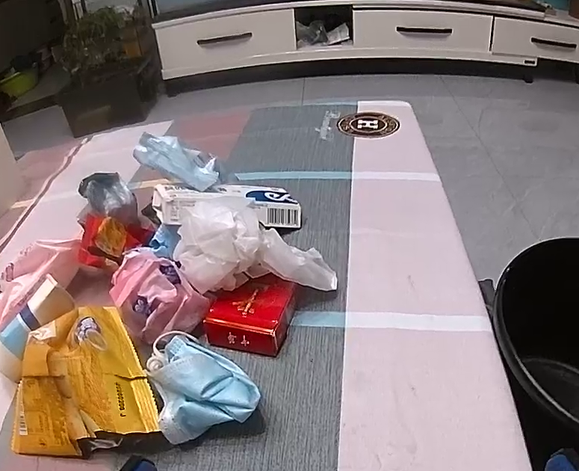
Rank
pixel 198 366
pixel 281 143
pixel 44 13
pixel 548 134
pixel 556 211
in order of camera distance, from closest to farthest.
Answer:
1. pixel 198 366
2. pixel 281 143
3. pixel 556 211
4. pixel 548 134
5. pixel 44 13

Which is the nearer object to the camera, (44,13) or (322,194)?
(322,194)

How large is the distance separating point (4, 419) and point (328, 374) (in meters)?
0.28

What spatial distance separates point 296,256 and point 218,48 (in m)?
1.80

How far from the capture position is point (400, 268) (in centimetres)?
38.3

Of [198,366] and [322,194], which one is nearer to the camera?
[198,366]

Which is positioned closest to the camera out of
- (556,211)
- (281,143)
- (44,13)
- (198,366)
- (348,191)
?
(198,366)

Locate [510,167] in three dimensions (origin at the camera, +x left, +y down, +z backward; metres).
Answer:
(-0.666, -0.231, -1.293)

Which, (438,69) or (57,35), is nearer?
(438,69)

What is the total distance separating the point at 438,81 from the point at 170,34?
46.32 inches

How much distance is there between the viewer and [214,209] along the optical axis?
1.090ft

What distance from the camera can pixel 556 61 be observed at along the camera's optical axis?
1885mm

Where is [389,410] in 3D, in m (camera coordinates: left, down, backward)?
(-0.065, 0.114, -0.280)

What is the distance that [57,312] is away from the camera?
0.33 m

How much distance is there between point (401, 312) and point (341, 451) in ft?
0.41

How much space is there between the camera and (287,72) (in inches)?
78.78

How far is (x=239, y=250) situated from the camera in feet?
1.06

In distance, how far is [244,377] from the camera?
0.923ft

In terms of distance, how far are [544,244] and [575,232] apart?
84.0 cm

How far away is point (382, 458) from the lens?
25.4cm

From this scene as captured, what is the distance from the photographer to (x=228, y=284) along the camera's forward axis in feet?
1.10

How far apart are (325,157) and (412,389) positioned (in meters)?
0.33

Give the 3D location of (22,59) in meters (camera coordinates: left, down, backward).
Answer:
(2.058, -1.432, -2.915)
